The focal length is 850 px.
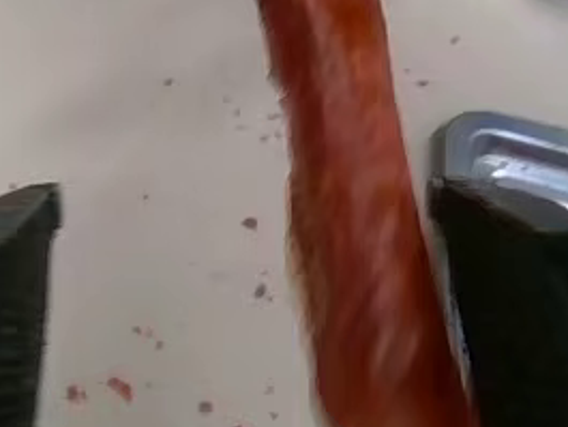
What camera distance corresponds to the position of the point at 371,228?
0.10 metres

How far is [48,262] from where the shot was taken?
103mm

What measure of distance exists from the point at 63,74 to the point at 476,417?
165 millimetres

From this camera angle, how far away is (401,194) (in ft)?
0.34

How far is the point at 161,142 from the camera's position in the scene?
227mm

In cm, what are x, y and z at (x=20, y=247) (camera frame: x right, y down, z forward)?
(-2.8, 0.4, 8.7)

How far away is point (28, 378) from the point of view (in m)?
0.09

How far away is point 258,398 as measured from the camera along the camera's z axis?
20.0 cm

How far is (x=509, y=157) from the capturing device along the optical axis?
24.3 cm

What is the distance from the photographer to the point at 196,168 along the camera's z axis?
227 millimetres

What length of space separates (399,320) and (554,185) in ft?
0.53

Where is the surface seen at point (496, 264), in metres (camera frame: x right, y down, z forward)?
(0.023, 0.005, 0.096)

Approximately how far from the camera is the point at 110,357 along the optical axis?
195 millimetres

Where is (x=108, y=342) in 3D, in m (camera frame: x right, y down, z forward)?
(-0.041, 0.029, 0.197)

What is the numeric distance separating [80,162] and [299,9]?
0.12m
